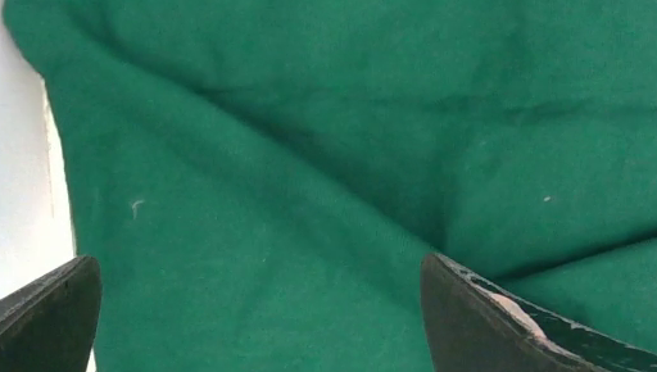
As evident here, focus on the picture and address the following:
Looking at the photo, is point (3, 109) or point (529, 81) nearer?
point (529, 81)

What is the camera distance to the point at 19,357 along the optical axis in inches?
3.66

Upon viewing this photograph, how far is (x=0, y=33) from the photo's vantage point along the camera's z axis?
333mm

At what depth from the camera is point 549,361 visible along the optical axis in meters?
0.085

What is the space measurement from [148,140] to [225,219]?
7.1 cm

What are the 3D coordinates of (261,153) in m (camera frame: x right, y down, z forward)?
(-0.040, -0.019, 0.321)

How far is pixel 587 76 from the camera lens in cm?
30.4

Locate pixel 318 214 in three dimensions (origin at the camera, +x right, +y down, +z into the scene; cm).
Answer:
(-0.6, 1.6, 31.5)

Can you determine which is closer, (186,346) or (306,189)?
(306,189)

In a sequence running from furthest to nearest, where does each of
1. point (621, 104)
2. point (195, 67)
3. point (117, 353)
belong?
1. point (117, 353)
2. point (195, 67)
3. point (621, 104)

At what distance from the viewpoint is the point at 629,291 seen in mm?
311

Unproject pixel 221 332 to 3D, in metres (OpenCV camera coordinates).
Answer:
(-0.068, 0.092, 0.341)

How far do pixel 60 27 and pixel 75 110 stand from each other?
53 millimetres

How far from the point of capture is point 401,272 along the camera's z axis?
307 mm

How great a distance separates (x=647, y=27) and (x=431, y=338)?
238mm

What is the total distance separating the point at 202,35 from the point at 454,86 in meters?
0.149

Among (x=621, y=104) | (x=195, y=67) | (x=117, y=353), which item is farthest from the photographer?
(x=117, y=353)

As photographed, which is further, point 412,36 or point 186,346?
point 186,346

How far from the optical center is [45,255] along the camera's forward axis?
36.8cm

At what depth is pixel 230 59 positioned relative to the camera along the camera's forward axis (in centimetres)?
32.6

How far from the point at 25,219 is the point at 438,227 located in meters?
0.269

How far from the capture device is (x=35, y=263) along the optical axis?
36.2 centimetres

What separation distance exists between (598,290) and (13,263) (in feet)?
1.154
